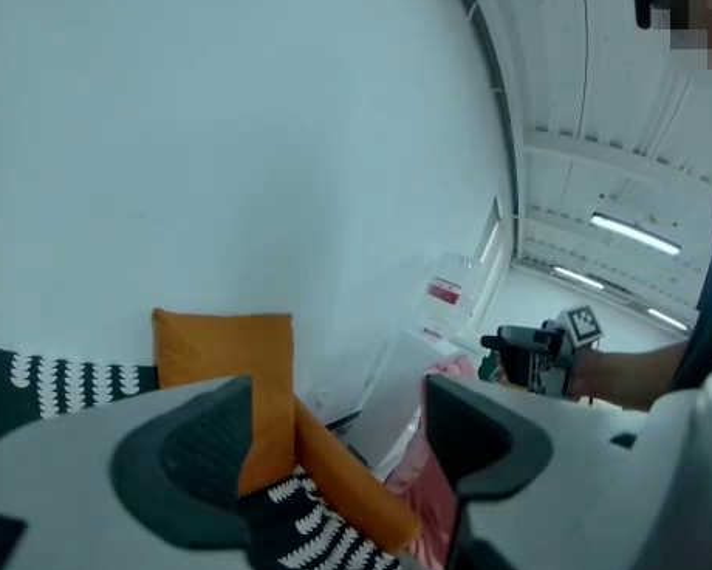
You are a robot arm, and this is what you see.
The range offset of the point at column 397, row 95 beyond the point at column 237, row 208 is 0.220 m.
The range offset of the point at column 393, row 318 beyond the point at column 533, row 372 is 0.991 m.
The range offset of the point at column 463, row 163 beyond the point at column 280, row 144 is 0.822 m.
The depth of the point at column 370, row 459 is 1.242 m.
